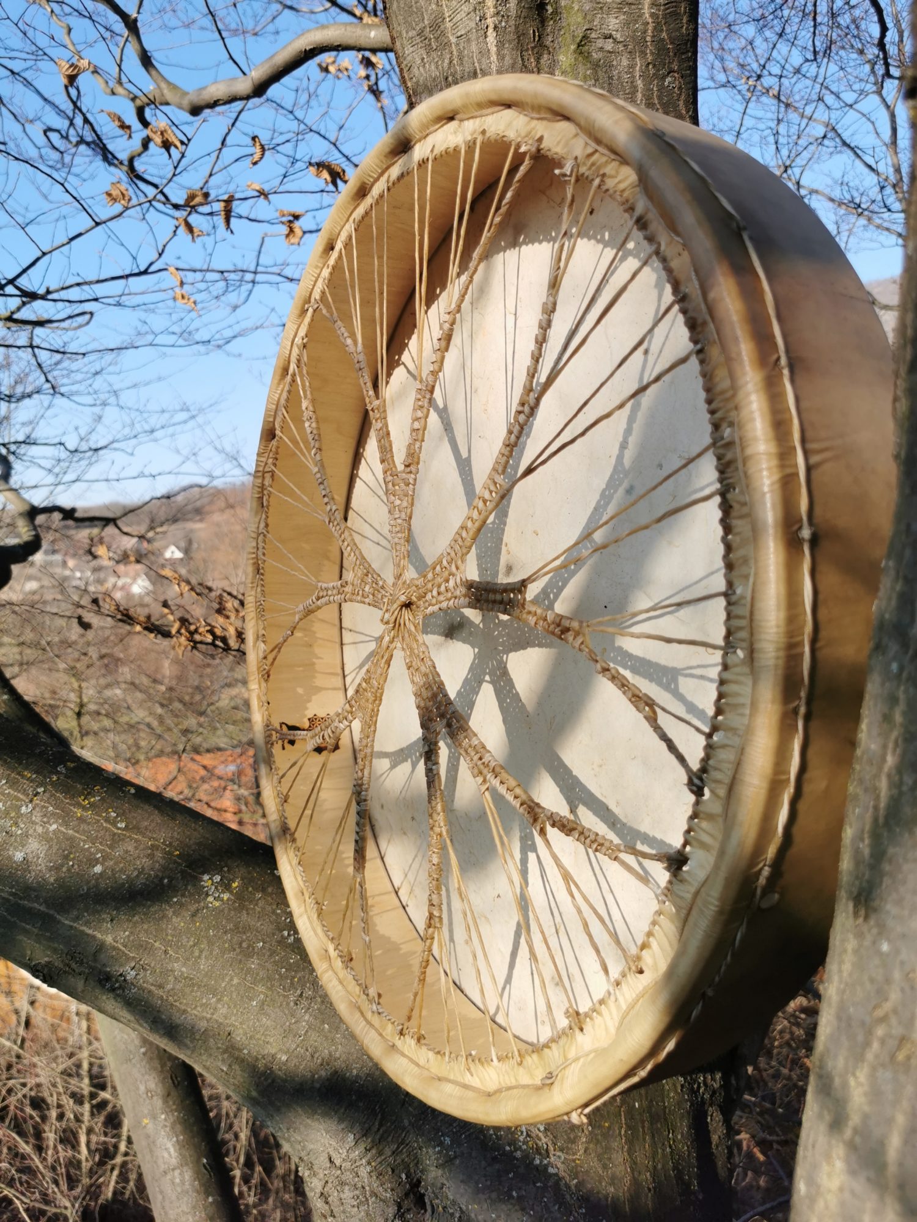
Input: I'm curious how long the shaman drum is. Round it. Write numbers in words.
Output: Forty-nine centimetres
